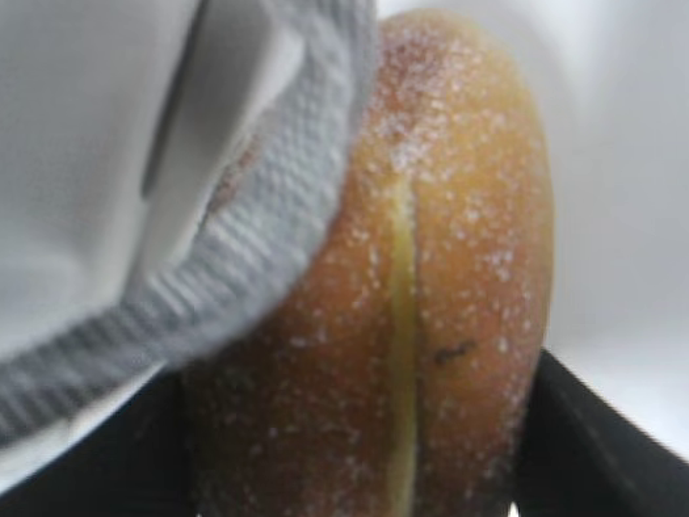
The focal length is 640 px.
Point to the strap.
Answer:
(206,282)

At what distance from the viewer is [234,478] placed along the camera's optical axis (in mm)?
95

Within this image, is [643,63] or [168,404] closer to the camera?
[168,404]

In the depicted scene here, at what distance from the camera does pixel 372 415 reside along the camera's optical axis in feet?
0.289

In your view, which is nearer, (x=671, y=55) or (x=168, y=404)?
(x=168, y=404)

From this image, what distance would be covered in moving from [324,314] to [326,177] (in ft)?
0.063

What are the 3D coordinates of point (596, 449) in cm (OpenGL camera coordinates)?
(3.3, -2.5, -8.3)

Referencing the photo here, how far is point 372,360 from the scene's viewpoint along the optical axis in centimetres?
8.7

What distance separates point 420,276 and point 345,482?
0.102ft

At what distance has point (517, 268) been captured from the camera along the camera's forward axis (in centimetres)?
8.9

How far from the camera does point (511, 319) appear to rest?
8.9cm

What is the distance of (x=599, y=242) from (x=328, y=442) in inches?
2.96

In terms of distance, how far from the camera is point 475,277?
0.086 metres

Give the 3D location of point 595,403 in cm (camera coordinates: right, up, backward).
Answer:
(3.7, -2.1, -9.4)

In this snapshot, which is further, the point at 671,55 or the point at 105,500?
the point at 671,55

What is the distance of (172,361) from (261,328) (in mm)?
23

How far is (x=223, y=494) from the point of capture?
97 millimetres

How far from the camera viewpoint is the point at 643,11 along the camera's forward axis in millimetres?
120
